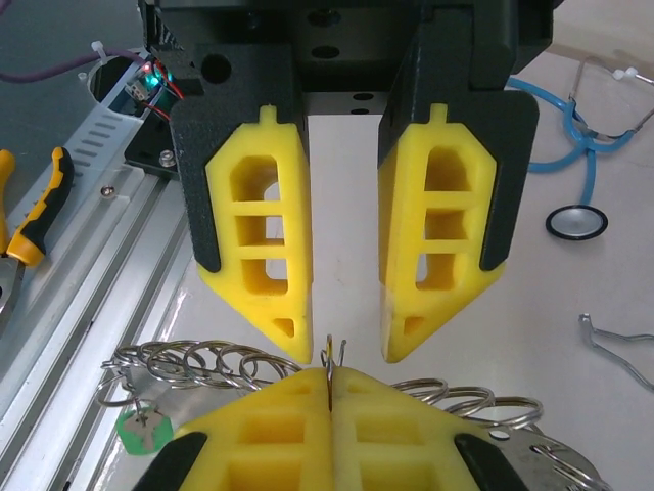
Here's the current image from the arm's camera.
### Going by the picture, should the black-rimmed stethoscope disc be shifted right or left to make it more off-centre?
Right.

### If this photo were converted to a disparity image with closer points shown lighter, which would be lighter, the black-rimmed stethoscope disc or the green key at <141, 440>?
The green key.

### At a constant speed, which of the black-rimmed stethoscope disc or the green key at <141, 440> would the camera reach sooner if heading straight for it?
The green key.

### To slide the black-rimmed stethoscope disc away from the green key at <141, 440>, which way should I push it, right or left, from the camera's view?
Right.

